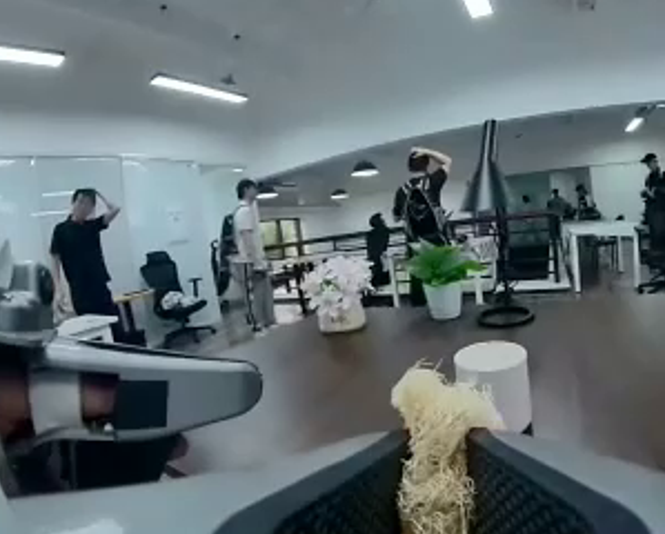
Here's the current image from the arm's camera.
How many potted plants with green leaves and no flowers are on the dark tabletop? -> There is one green leafy plant on the tabletop.
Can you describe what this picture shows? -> A gripper holds a bundle of pale, stringy material over a dark table with plants and a lamp, while several people stand in a bright office behind it.
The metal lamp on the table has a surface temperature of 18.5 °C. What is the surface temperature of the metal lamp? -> 18.5 °C
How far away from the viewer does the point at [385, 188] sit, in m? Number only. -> 5.08
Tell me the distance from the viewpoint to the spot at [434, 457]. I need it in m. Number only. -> 0.09
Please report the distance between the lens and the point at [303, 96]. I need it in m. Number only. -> 4.62
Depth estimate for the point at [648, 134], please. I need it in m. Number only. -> 3.05
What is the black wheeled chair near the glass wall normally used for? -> Sitting at a desk
